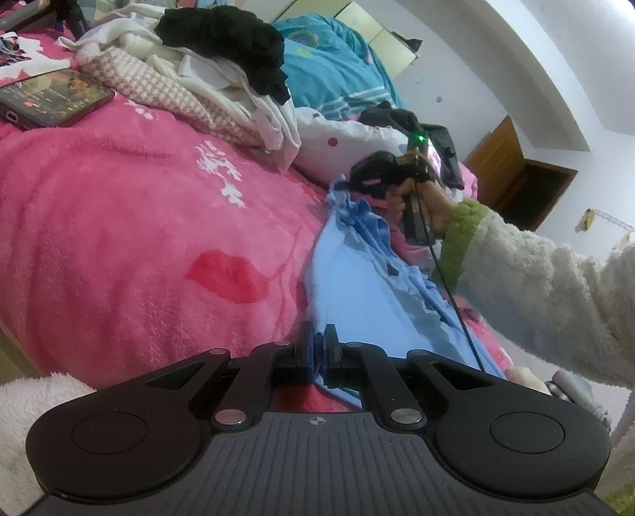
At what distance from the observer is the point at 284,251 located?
23.4cm

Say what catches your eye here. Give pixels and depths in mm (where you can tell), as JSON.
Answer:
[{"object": "pink fleece blanket", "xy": [119, 238], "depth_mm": 119}, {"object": "teal quilt", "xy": [330, 68], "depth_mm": 646}, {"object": "light blue garment", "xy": [357, 286]}, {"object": "fluffy white sleeve", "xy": [536, 286]}, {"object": "phone", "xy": [52, 97]}]

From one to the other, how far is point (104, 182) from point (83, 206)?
25mm

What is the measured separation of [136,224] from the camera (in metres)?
0.13

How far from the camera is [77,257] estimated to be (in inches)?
4.00

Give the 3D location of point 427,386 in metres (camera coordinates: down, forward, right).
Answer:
(0.034, 0.074, 0.030)

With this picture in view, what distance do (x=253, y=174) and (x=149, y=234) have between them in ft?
0.89

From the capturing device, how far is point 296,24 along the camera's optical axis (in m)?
0.64

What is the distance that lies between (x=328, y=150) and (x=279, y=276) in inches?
18.26

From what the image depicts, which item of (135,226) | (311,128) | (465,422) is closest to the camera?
(465,422)

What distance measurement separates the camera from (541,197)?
6.883 feet

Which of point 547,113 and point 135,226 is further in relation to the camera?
point 547,113

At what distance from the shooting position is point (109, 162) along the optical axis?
0.14 metres

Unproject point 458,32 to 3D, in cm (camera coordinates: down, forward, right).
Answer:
(-223.6, 198.5, 135.9)

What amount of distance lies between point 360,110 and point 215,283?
69.0 cm

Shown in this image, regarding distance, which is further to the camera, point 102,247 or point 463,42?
point 463,42

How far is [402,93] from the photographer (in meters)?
2.33

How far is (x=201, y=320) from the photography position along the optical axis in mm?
125
